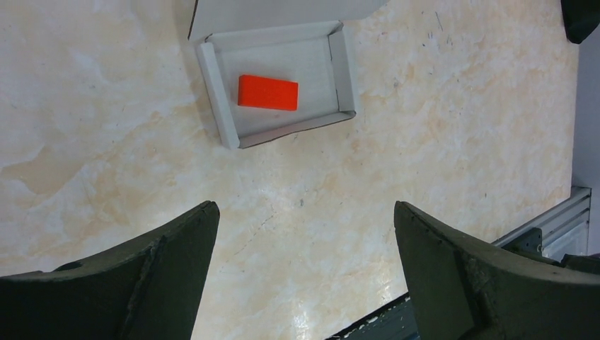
In image terms, the vertical direction the small red block @ (265, 92) must move to reach the box @ (281, 39) is up.
Keeping the gripper fixed, to line up with it the box @ (281, 39) would have to be pushed in this view to the right.
Horizontal side of the small red block @ (265, 92) where the fingertips appear: right
